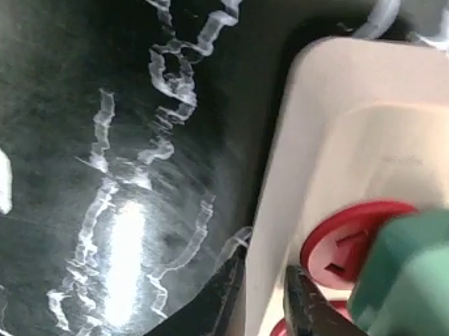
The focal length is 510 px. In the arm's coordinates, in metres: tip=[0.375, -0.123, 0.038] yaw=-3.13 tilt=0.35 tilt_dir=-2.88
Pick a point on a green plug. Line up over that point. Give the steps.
Green plug: at (435, 286)
Where the gripper would land: (249, 236)
Gap right in the image ~ 0.026 m
Gap up in the image ~ 0.029 m (measured in the arm's xy plane; from this camera angle, the point appears below the landing spot)
Image right, in the arm's axes = (cos(yaw), sin(yaw)) = (cos(-3.13), sin(-3.13)) = (-1.000, -0.012)
Image up, in the arm's axes = (-sin(yaw), cos(yaw)) = (0.012, -1.000)
Move = gap right * image right + gap up * image up = 0.026 * (-1.000, -0.012) + 0.029 * (0.012, -1.000) = (-0.026, -0.029) m
New position = tip + move = (0.375, -0.123) + (-0.026, -0.029) = (0.349, -0.152) m
Length of the move = sqrt((-0.026)**2 + (-0.029)**2) = 0.039 m
Lined up before the move (within 0.02 m)? 0.039 >= 0.02, so no
